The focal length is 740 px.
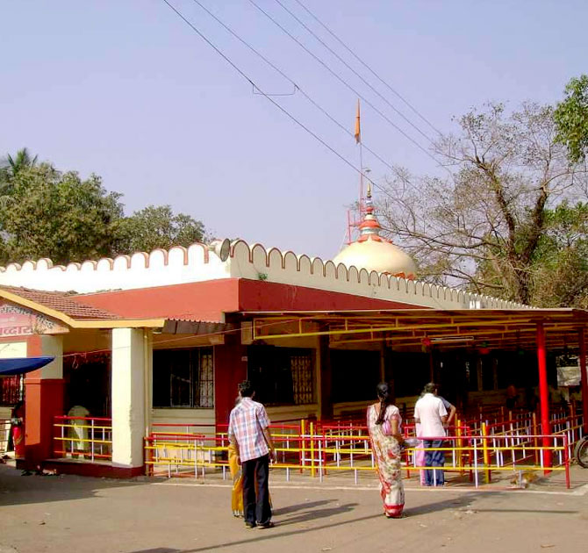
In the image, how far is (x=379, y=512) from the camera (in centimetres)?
845

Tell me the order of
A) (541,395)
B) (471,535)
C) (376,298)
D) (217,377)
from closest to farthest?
(471,535), (541,395), (217,377), (376,298)

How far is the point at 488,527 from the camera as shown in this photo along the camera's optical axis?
7.43 metres

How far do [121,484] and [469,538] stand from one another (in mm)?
6090

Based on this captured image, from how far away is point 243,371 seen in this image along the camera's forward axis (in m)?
13.6

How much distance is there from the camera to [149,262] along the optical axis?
1455 centimetres

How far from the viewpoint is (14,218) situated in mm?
27203

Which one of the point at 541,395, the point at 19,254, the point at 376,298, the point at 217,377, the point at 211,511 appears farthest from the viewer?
the point at 19,254

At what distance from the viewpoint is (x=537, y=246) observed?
33125 mm

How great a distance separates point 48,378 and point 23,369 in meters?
1.99

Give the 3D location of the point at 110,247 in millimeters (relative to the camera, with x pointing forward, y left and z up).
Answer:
(30391, 7528, 1168)

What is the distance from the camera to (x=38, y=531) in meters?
8.01

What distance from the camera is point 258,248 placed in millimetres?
14023

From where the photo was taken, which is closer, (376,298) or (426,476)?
(426,476)

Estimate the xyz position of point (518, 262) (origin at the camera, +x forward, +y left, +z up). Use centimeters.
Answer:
(2973, -898, 58)

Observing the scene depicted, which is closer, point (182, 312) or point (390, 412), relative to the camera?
point (390, 412)

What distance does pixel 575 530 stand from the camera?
23.3 feet

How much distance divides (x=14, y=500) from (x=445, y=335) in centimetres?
881

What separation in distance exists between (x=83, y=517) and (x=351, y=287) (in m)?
9.38

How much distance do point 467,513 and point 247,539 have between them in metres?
2.48

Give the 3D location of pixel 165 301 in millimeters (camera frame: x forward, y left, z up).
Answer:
(14055, 2434, -474)

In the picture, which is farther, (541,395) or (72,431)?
(72,431)

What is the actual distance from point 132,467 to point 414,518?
5.46m
